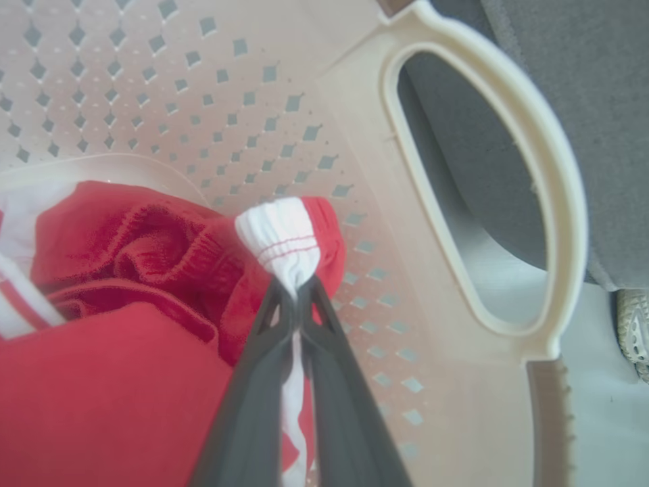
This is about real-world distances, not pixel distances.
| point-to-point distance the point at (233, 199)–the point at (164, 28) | 6.6 cm |
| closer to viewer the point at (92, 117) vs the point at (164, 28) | the point at (164, 28) |
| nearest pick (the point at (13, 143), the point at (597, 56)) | the point at (13, 143) |
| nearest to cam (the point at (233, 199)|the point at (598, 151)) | the point at (233, 199) |
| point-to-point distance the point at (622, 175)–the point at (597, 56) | 6.8 cm |
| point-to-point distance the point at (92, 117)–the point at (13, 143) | 4.0 cm |
